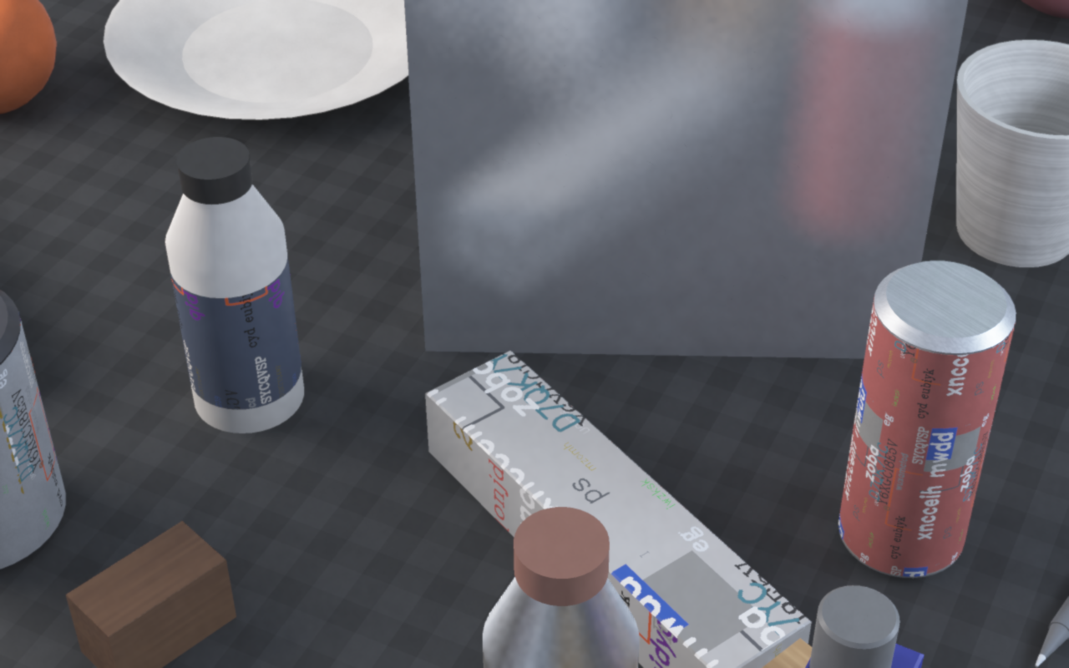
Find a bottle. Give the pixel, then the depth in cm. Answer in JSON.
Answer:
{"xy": [233, 292], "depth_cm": 76.1}

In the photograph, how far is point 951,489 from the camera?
0.711m

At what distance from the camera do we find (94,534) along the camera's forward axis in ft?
2.526

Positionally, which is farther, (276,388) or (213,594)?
(276,388)

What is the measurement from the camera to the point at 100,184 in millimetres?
957

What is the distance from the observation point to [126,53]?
1.021 meters

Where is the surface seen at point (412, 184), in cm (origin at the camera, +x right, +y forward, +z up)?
(-6.5, 95.6, 8.0)

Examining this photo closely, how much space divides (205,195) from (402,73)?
11.04 inches

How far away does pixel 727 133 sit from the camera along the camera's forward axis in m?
0.768

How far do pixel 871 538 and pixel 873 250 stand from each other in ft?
0.463

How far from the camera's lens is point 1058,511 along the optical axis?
0.777 meters

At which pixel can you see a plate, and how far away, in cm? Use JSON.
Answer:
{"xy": [258, 53], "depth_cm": 104.5}

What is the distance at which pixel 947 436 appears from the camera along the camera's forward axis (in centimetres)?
68.9

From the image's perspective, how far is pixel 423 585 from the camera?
748mm

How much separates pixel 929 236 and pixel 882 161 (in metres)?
0.157

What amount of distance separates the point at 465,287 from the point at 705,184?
123 mm

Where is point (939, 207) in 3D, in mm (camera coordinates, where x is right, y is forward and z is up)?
(212, 939, 66)

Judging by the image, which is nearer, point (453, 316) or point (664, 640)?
point (664, 640)

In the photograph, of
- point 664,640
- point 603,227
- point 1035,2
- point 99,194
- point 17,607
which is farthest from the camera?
point 1035,2
